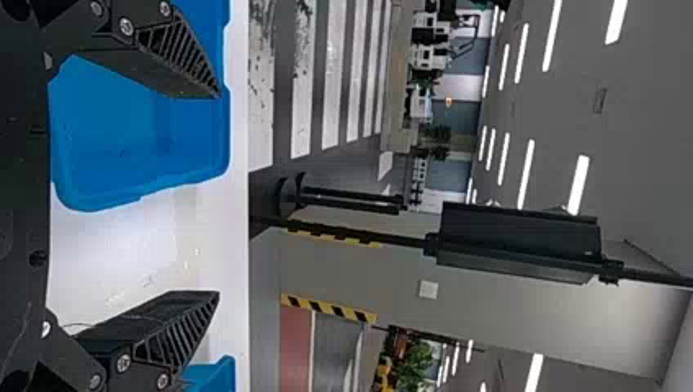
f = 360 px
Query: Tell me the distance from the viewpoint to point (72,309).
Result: Roughly 1.3 ft from the viewpoint.
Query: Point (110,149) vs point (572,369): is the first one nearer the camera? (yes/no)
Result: Yes.
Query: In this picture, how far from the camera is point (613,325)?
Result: Maybe 7.4 ft.
